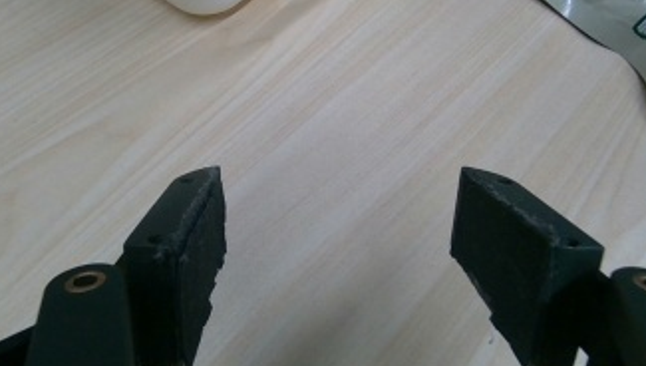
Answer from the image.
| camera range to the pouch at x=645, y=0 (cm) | 19.7 |
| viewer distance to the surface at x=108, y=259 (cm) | 16.0 |
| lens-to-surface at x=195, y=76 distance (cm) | 20.2 |
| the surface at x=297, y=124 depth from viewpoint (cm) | 18.9 |
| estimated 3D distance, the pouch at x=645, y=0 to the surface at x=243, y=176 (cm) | 19.5 |
